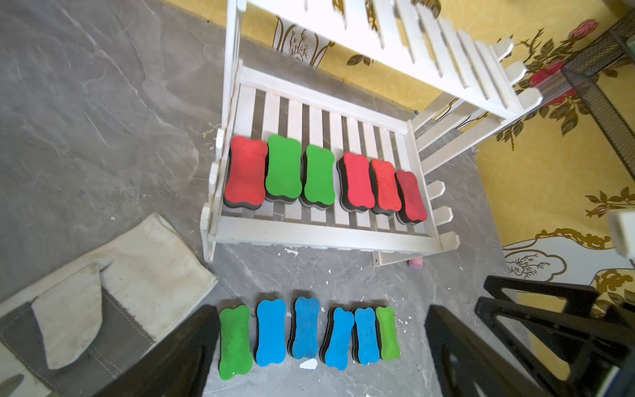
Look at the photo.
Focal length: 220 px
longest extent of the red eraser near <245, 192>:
2.7 in.
